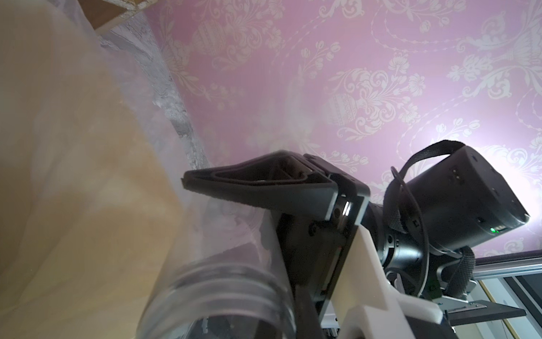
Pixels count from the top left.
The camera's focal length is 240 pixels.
Which has the lower depth value, pixel [459, 38] or pixel [531, 213]?
pixel [459, 38]
Which has the lower depth value, pixel [31, 201] or pixel [118, 13]?
pixel [31, 201]
Which has the lower depth value, pixel [141, 163] or pixel [303, 120]?
pixel [141, 163]
What's the depth of pixel [78, 241] in this frame? [centimetres]
21.1
What's the distance between pixel [141, 163] and pixel [531, 213]? [centimetres]
90.9
